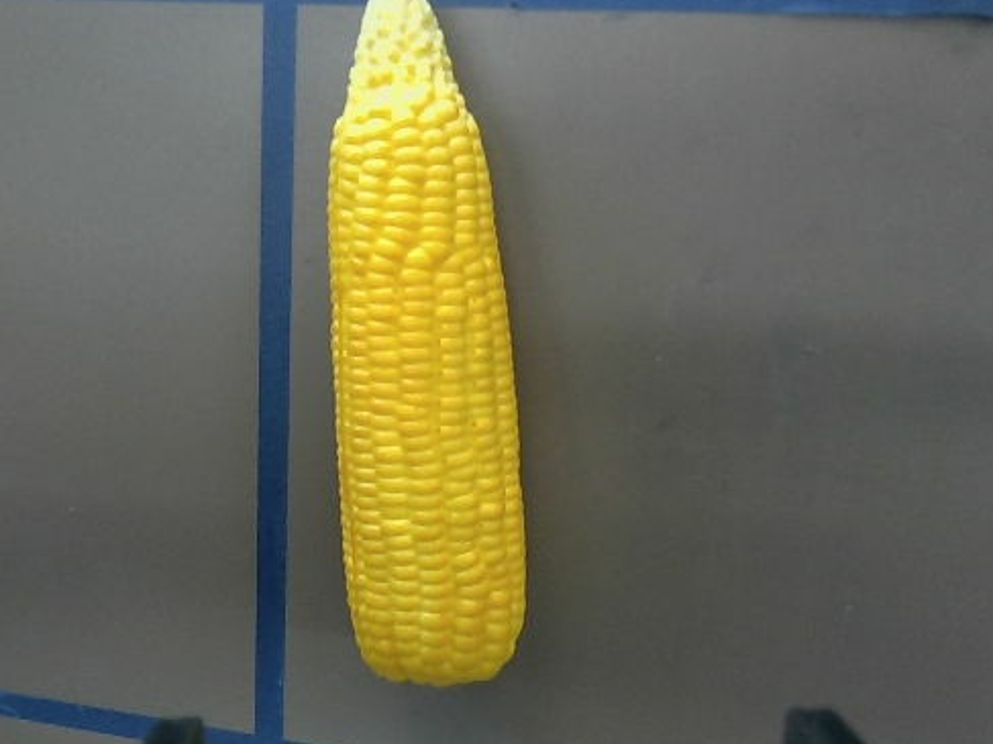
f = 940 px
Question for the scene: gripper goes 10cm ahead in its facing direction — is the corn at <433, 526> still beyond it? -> no
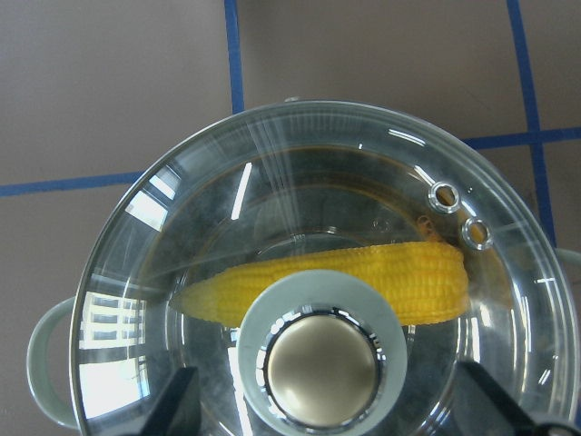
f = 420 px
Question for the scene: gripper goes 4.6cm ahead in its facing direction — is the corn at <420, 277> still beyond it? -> yes
